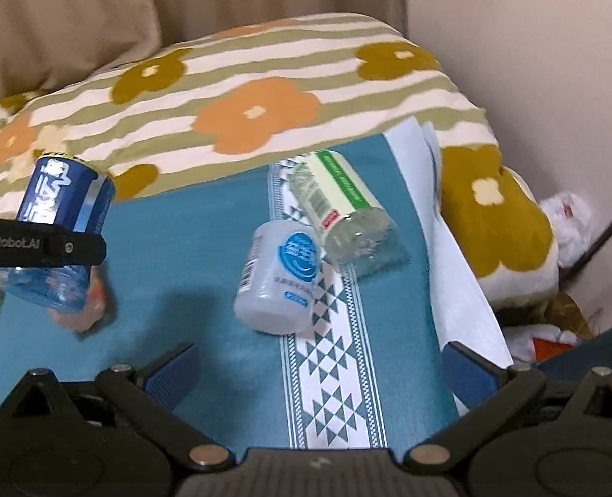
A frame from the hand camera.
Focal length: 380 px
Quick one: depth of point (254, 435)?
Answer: 259 mm.
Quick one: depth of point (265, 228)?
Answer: 299 mm.
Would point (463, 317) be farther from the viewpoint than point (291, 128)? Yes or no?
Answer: No.
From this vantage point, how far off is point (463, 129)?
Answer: 607 mm.
